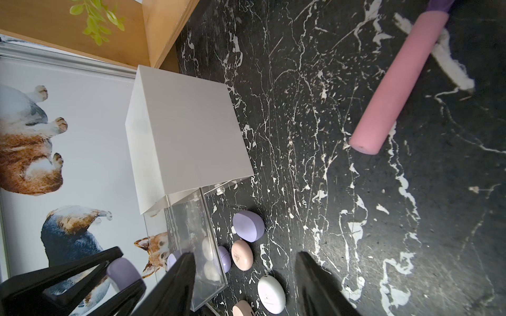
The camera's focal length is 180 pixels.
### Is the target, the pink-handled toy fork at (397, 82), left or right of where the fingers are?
Right, I think.

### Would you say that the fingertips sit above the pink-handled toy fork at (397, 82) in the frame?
No.

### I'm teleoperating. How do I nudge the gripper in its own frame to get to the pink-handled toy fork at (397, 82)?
You'd move 121 mm to the right, 76 mm up and 92 mm forward.

